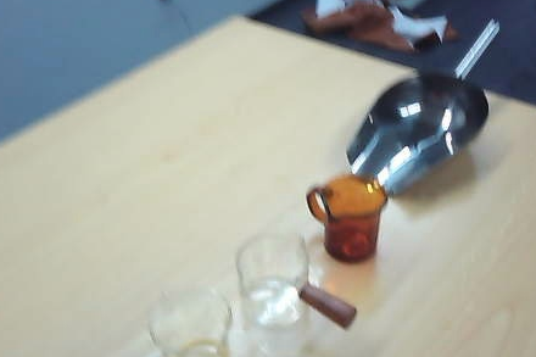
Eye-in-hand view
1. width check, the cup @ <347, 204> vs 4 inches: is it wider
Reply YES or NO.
NO
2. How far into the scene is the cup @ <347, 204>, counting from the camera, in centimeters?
49.9
